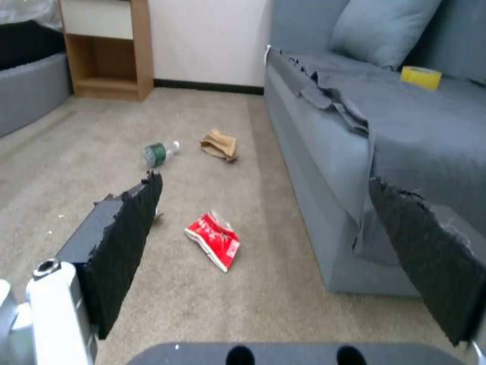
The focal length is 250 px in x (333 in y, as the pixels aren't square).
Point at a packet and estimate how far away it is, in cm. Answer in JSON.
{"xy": [213, 240], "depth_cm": 68.6}
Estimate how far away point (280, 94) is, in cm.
108.5
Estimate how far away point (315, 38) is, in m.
1.599
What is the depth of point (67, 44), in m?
1.397
